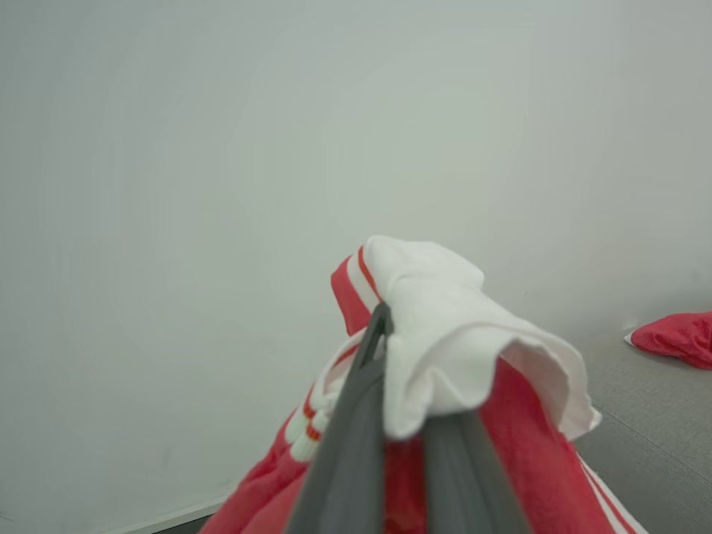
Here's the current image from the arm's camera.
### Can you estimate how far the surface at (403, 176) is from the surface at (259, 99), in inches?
10.5 in

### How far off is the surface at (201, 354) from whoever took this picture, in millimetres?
637 mm

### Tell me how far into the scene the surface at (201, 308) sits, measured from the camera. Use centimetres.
61.8 cm

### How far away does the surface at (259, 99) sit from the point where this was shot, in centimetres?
56.6 cm

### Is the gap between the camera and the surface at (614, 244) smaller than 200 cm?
yes

